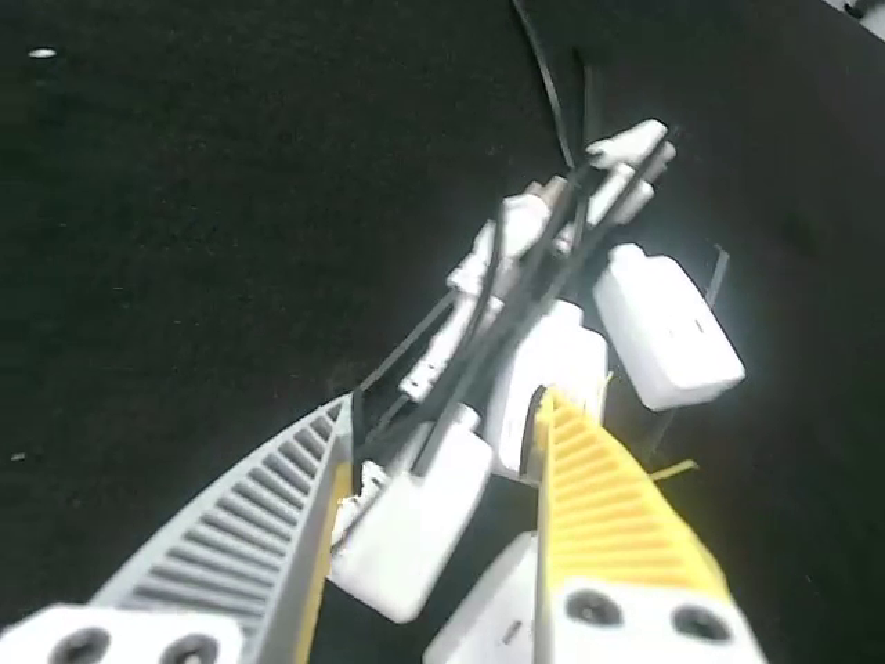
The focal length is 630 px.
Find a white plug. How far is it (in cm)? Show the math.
Location: (681, 360)
Edge pixels: (615, 248), (703, 402)
Span in the image = √((703 − 615)² + (402 − 248)²) = 177 px
Actual span ≈ 5.7 cm
Distance from the camera = focal length × actual span ÷ span in the image = 630 × 5.7 ÷ 177 = 20.3 cm
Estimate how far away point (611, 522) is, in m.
0.095
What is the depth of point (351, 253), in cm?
20.4
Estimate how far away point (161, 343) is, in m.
0.177
